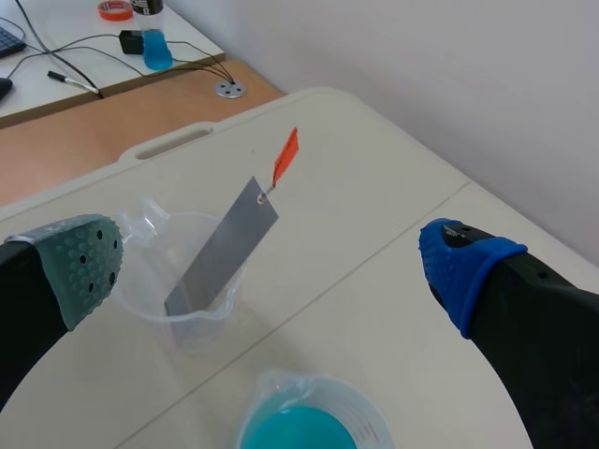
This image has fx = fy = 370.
From the camera's point of view, which is nearer: the spot at (186, 28) or the spot at (210, 132)? Reply in plain English.
The spot at (210, 132) sits closer.

What's the distance between the spot at (103, 414) and the spot at (38, 260)? Reply in plain English.
Roughly 24.8 centimeters.

Find the distance between the spot at (259, 227) and the camera. Reply in plain English.
About 24.6 centimeters from the camera.

